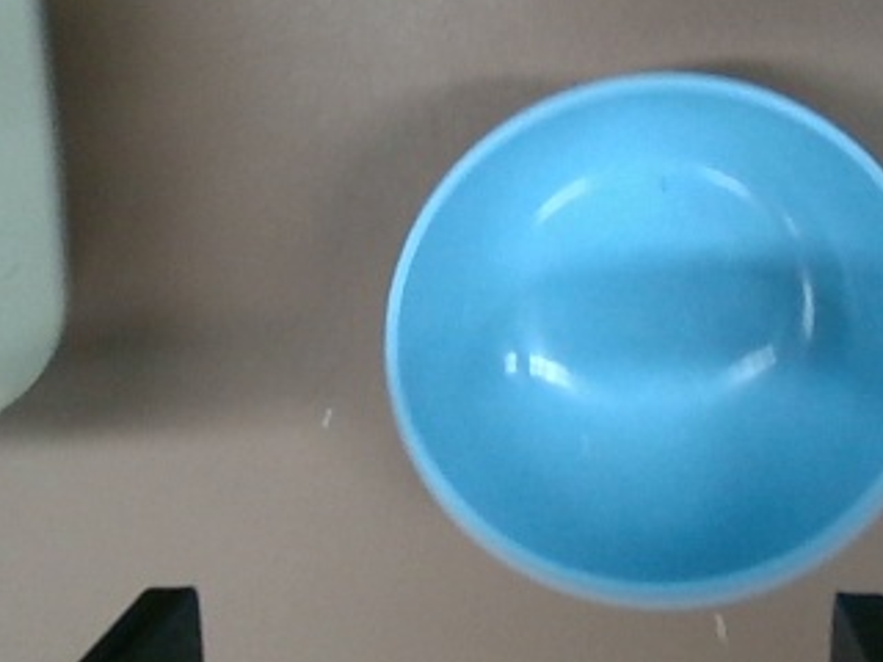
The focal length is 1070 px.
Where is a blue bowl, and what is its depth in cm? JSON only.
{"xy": [669, 329], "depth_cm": 30.6}
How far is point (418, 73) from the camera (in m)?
0.293
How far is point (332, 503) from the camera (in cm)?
32.7
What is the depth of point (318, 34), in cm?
29.1
